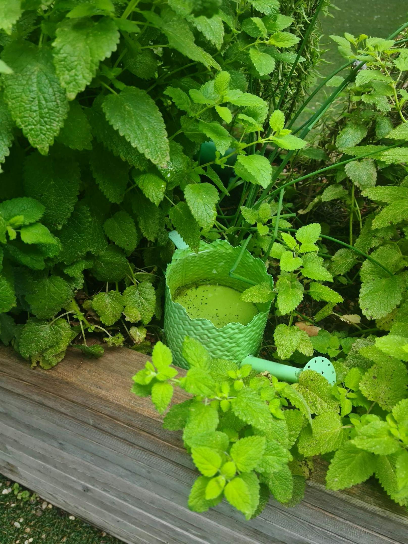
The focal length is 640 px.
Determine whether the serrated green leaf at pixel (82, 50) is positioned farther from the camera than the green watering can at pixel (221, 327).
no
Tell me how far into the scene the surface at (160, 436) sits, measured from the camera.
71.7 centimeters
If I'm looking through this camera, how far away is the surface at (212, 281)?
91.0 centimeters
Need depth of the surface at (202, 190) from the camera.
72.8 centimeters
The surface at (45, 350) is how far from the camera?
76.3 centimeters
